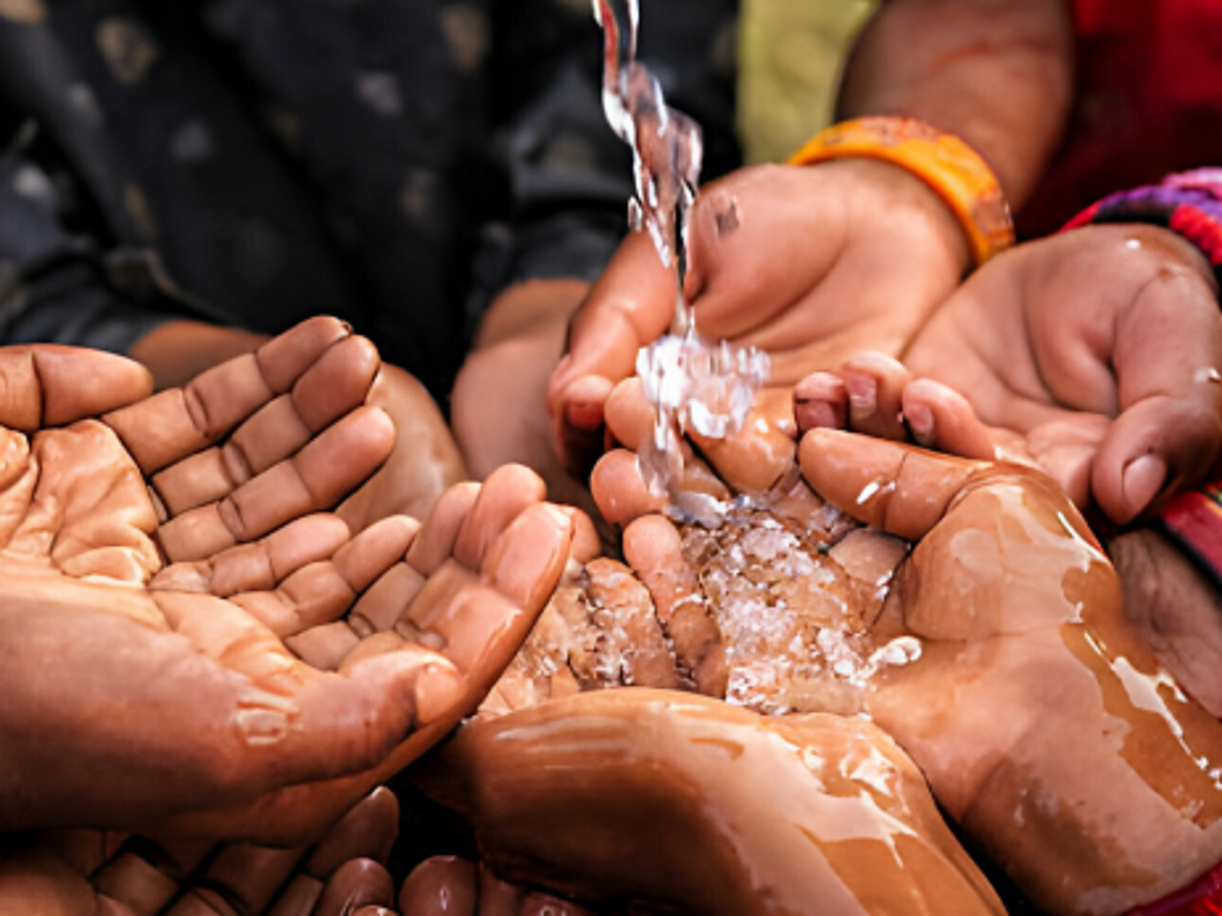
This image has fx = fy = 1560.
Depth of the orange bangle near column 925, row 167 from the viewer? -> approx. 42.4 centimeters
